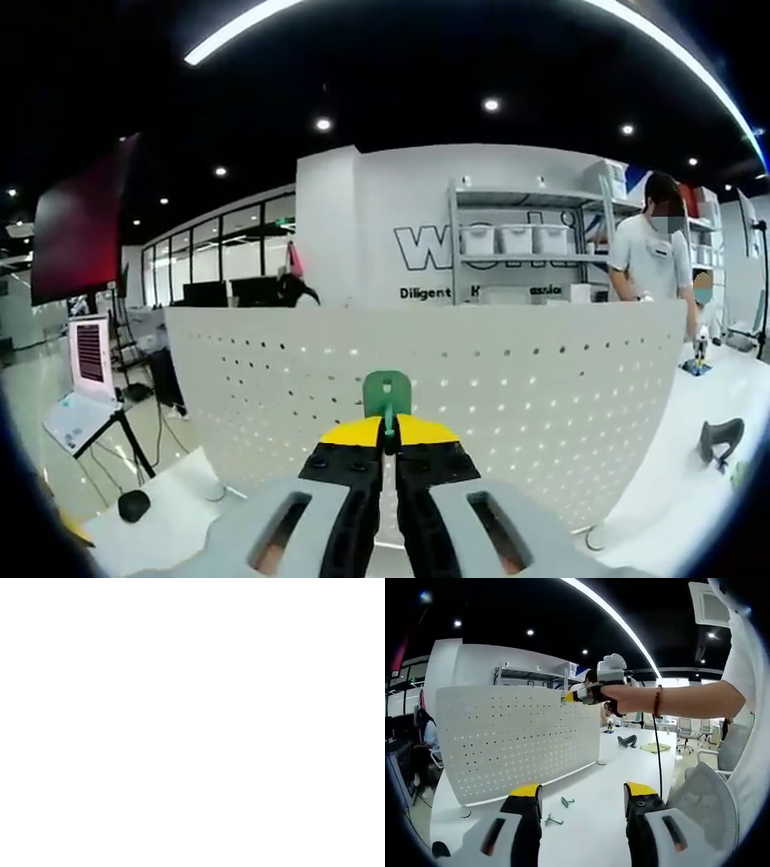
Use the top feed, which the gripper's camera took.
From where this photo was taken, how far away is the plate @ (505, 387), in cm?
About 19 centimetres
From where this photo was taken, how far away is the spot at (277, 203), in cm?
About 338 centimetres
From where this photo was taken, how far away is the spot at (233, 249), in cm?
About 366 centimetres
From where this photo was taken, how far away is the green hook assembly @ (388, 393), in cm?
About 12 centimetres
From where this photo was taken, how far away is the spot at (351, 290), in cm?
About 250 centimetres
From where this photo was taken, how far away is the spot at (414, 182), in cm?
About 252 centimetres
